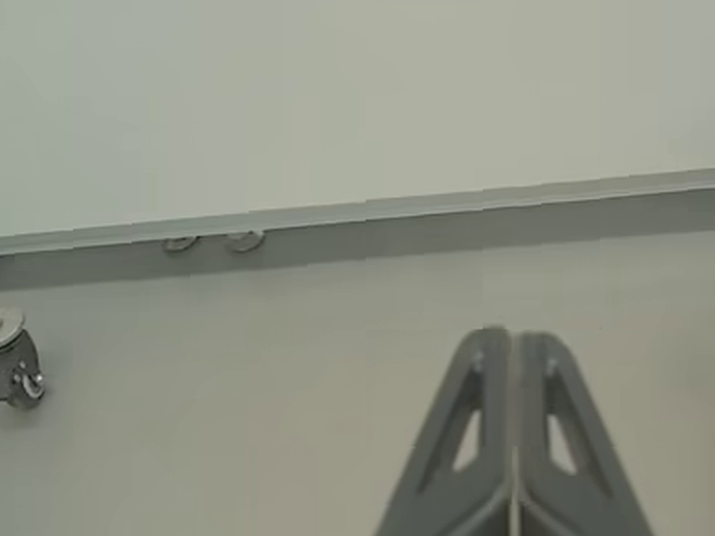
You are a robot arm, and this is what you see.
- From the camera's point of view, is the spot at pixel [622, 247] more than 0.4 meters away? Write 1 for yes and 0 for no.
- 1
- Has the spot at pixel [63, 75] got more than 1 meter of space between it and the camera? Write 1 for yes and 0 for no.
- 0
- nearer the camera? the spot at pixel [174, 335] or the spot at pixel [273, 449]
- In the comparison between the spot at pixel [174, 335] and the spot at pixel [273, 449], the closer to the camera is the spot at pixel [273, 449].
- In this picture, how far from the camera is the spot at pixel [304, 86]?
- In this image, the depth of the spot at pixel [304, 86] is roughly 0.77 meters.
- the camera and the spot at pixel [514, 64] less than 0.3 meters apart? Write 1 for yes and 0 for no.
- 0
